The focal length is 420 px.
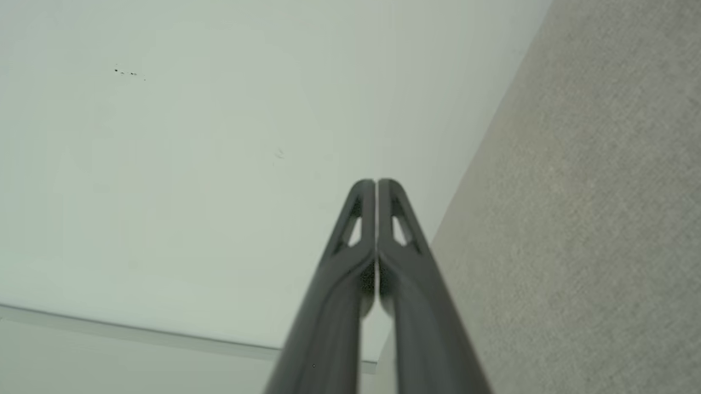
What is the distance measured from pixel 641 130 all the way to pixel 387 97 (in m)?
0.444

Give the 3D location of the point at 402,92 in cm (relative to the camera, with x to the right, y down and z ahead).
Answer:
(7.9, -16.0, 61.8)

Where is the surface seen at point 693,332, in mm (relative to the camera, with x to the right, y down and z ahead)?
(138, 55, 160)

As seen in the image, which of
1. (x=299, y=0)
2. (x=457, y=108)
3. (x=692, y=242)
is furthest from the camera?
(x=457, y=108)

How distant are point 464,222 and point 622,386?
256 mm

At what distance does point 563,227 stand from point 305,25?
1.453 ft

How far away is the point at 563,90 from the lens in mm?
288

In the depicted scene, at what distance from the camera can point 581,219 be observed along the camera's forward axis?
237 millimetres

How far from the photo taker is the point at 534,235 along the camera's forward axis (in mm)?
285

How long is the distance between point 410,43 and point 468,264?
0.333 m

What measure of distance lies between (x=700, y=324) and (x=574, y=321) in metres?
0.075

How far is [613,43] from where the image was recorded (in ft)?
0.782

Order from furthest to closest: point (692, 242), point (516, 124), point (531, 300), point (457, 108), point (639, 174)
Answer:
1. point (457, 108)
2. point (516, 124)
3. point (531, 300)
4. point (639, 174)
5. point (692, 242)

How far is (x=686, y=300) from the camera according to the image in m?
0.164

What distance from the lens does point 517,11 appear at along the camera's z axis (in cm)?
53.1

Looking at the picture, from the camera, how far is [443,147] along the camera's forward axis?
26.28 inches

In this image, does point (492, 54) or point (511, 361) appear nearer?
point (511, 361)

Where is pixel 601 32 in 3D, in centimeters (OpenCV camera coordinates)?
(16.4, -10.7, 25.4)

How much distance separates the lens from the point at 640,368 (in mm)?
182

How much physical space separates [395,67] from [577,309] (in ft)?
1.481

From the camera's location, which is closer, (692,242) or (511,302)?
(692,242)

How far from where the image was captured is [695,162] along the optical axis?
168 mm

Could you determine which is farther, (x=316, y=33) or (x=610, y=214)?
(x=316, y=33)
